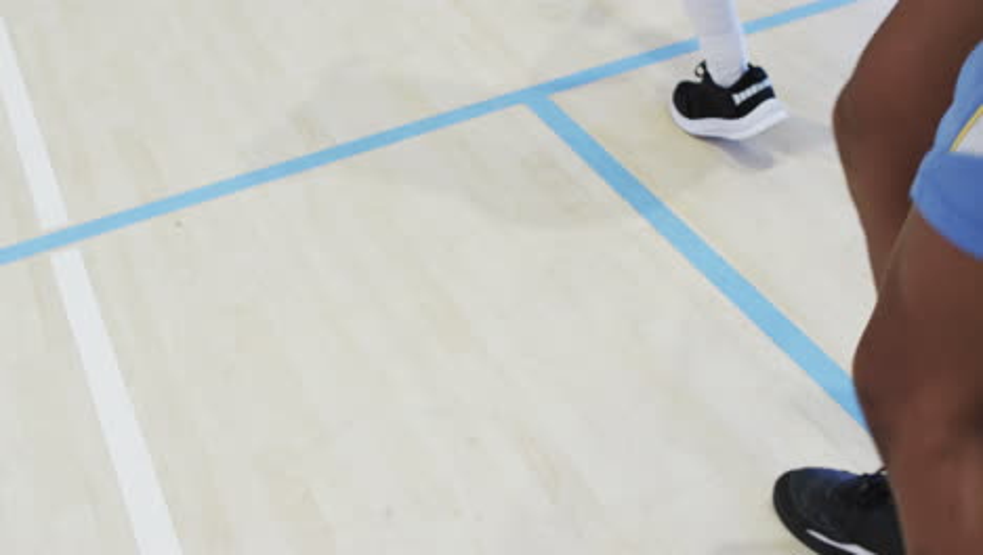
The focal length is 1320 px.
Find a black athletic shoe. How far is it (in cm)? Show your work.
Pixel: (727, 106)
Edge pixels: (673, 106), (782, 106)
Apparent size = 782 − 673 = 109 px
True size ≈ 25.0 cm
Depth = focal length × true size / apparent size = 1320 × 25.0 / 109 = 302.8 cm
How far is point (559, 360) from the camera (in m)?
2.584
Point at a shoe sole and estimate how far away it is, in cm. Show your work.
Pixel: (734, 127)
Edge pixels: (677, 125), (786, 116)
Apparent size = √((786 − 677)² + (125 − 116)²) = 109 px
True size ≈ 25.0 cm
Depth = focal length × true size / apparent size = 1320 × 25.0 / 109 = 302.8 cm
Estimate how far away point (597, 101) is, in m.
3.230
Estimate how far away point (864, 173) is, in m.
1.738
